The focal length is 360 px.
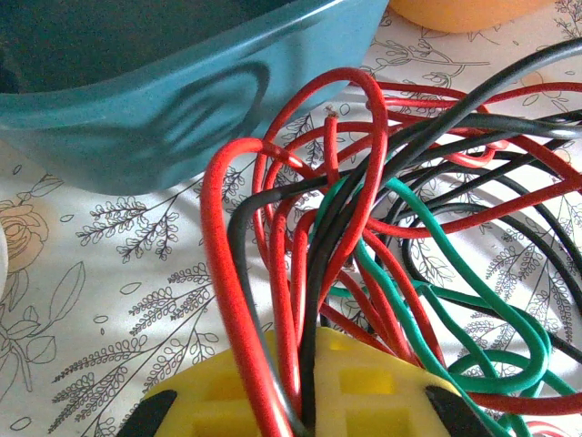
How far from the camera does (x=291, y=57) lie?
104mm

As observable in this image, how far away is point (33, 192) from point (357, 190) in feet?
0.40

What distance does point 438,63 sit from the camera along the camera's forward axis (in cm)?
16.8

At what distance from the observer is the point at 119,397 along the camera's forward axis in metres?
0.11

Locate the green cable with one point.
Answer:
[467,270]

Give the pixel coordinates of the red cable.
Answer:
(225, 273)

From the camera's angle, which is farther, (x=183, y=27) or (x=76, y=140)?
(x=183, y=27)

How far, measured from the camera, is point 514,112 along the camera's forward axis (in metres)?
0.16

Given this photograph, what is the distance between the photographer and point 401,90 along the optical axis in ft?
0.52

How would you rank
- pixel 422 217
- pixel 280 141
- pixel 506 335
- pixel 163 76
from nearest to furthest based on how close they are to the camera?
pixel 163 76 < pixel 422 217 < pixel 506 335 < pixel 280 141

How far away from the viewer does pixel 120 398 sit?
0.11m

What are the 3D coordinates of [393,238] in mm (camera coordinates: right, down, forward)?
(37, 7, 133)

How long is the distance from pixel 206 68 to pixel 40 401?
10.9 centimetres

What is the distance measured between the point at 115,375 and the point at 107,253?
1.61 inches

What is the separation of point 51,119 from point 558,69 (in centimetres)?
21.2

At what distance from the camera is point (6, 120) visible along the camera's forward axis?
68mm

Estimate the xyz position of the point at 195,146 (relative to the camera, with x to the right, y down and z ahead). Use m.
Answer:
(-0.032, -0.024, 0.114)

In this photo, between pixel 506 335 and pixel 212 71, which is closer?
pixel 212 71

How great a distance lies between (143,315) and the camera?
118 millimetres
